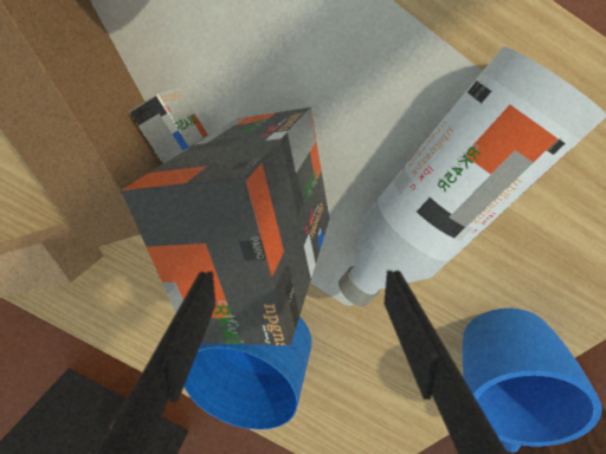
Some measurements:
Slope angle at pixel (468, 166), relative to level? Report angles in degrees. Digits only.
24
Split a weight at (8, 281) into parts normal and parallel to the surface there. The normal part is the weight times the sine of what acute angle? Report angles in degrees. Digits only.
90
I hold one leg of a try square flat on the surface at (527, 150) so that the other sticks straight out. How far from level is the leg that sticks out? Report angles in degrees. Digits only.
83
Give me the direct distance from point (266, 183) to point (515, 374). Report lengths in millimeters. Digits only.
217
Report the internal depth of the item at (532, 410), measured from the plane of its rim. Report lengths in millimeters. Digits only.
67
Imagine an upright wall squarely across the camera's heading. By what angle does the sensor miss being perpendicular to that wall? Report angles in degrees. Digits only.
32
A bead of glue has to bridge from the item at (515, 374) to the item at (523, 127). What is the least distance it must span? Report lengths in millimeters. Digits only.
78
